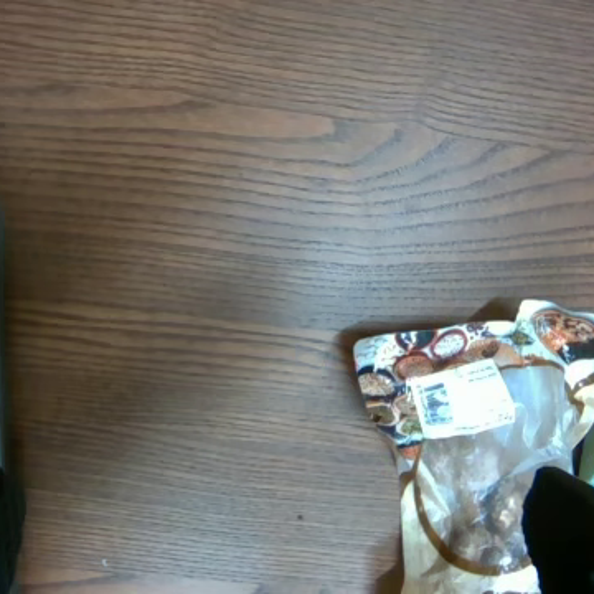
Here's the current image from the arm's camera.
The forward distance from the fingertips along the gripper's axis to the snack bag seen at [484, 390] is 16.7 cm.
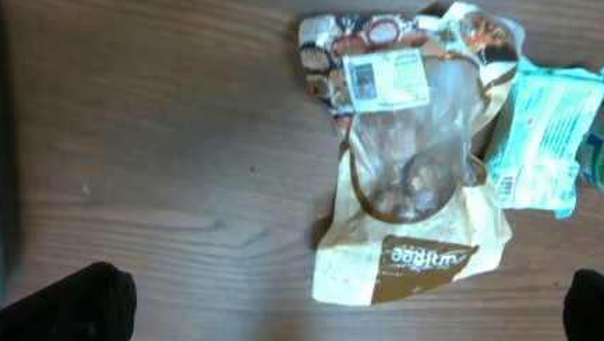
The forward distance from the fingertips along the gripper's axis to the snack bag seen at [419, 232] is 18.3 cm.
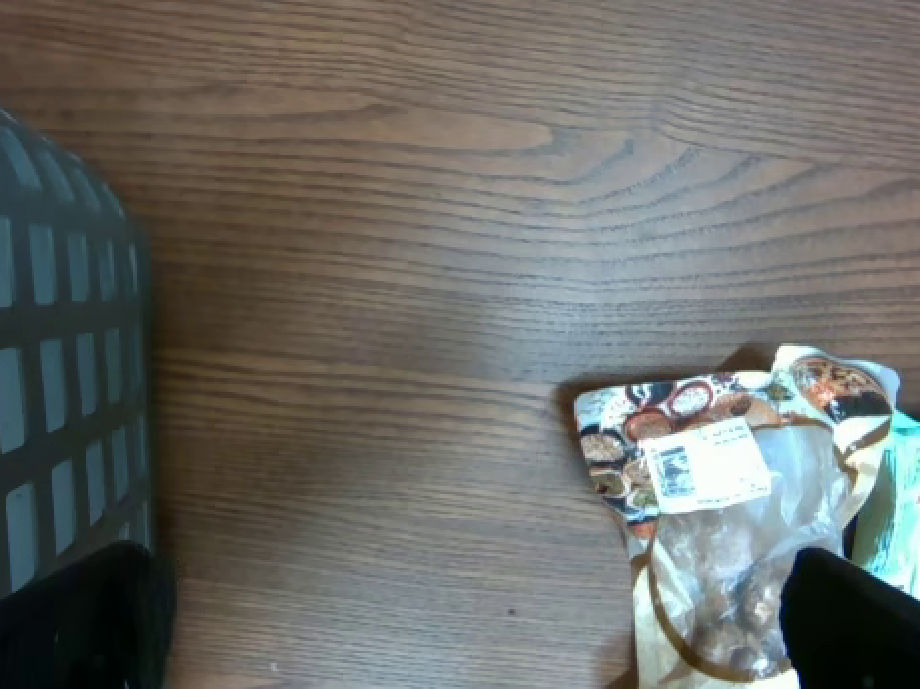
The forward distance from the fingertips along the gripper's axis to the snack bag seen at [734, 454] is 16.6 cm.
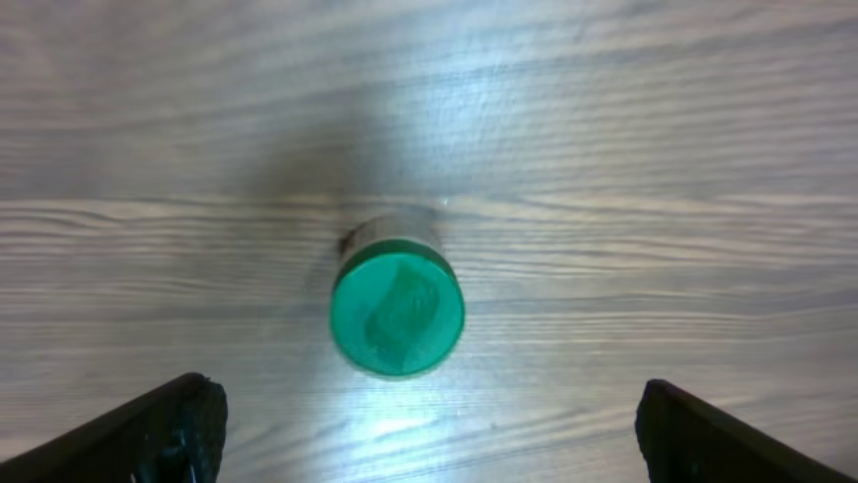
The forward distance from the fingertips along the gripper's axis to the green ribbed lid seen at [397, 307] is 10.3 cm.
